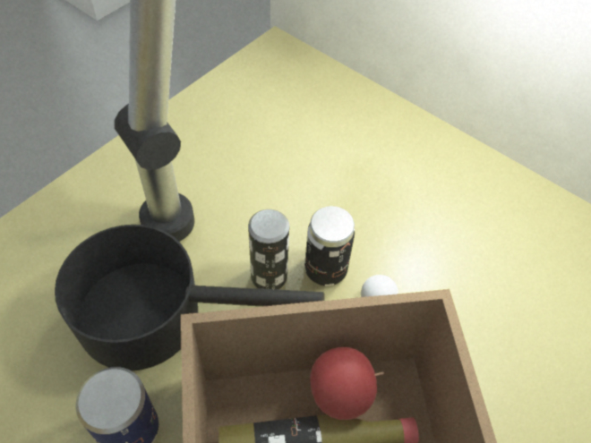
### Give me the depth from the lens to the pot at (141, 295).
About 33.6in.

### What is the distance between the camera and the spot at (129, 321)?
About 32.7in.

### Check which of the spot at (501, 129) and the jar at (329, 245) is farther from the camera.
The spot at (501, 129).

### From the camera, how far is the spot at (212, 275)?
About 34.7in.

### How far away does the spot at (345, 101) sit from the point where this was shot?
About 43.3in.

